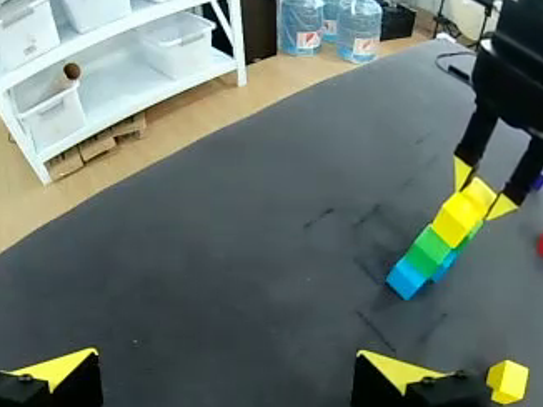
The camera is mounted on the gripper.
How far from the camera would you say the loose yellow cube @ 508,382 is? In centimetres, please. 22.4 centimetres
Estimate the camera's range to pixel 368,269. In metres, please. 0.330 metres
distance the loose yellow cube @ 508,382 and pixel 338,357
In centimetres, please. 16.3 centimetres
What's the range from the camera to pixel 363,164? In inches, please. 16.5 inches
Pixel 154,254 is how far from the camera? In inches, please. 13.1 inches
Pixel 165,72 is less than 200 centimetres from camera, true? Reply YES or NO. YES
